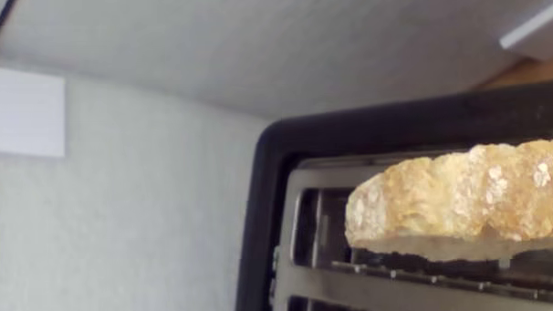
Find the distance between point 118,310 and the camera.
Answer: 48.3 centimeters
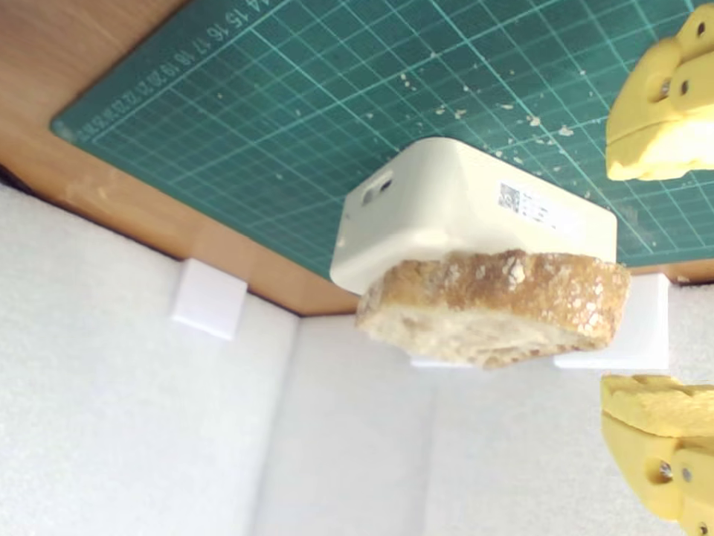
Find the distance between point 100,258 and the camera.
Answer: 48.7 centimeters
